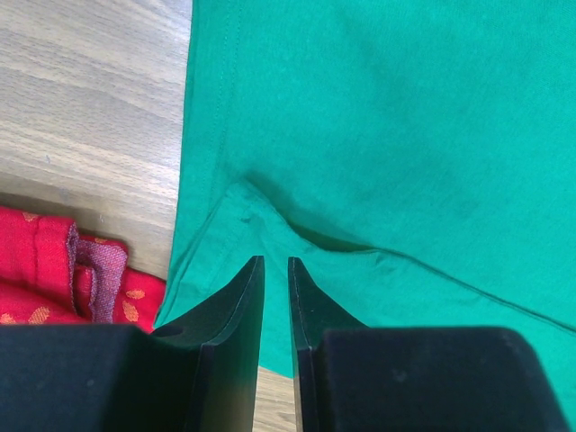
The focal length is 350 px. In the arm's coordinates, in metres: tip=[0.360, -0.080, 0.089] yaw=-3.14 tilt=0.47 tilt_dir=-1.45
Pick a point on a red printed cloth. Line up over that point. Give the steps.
Red printed cloth: at (63, 276)
Where the gripper would land: (287, 203)
Gap right in the image ~ -0.136 m
Gap up in the image ~ -0.040 m
Image right, in the arm's axes = (cos(yaw), sin(yaw)) = (cos(-3.14), sin(-3.14)) = (-1.000, -0.002)
Image up, in the arm's axes = (-sin(yaw), cos(yaw)) = (0.002, -1.000)
Move = gap right * image right + gap up * image up = -0.136 * (-1.000, -0.002) + (-0.040) * (0.002, -1.000) = (0.136, 0.040) m
New position = tip + move = (0.360, -0.080) + (0.136, 0.040) = (0.496, -0.040) m
Distance to move = sqrt(0.136**2 + 0.040**2) = 0.142 m
Already lined up (within 0.02 m)? 0.142 >= 0.02, so no
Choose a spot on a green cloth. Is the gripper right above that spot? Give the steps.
Green cloth: at (382, 141)
Where the gripper would land: (287, 203)
Gap right in the image ~ 0.054 m
Gap up in the image ~ 0.038 m
Image right, in the arm's axes = (cos(yaw), sin(yaw)) = (cos(-3.14), sin(-3.14)) = (-1.000, -0.002)
Image up, in the arm's axes = (-sin(yaw), cos(yaw)) = (0.002, -1.000)
Move = gap right * image right + gap up * image up = 0.054 * (-1.000, -0.002) + 0.038 * (0.002, -1.000) = (-0.054, -0.038) m
New position = tip + move = (0.360, -0.080) + (-0.054, -0.038) = (0.306, -0.118) m
Distance to move = sqrt((-0.054)**2 + (-0.038)**2) = 0.066 m
Lined up (within 0.02 m)? 0.066 >= 0.02, so no
